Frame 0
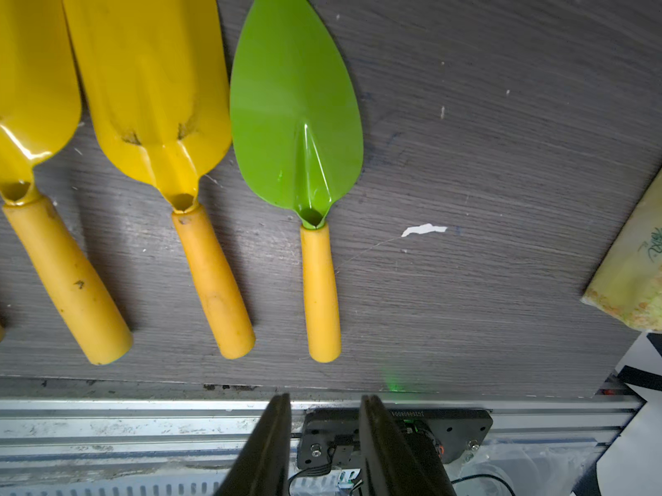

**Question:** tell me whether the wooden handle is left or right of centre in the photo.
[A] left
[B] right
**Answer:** A

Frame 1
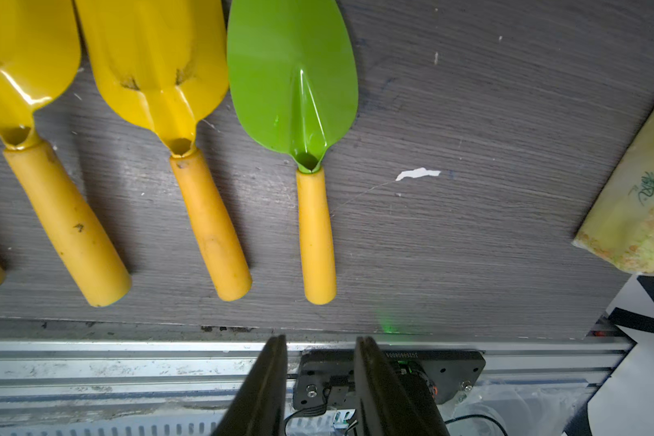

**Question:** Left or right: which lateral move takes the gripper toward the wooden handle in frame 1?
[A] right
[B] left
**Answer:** B

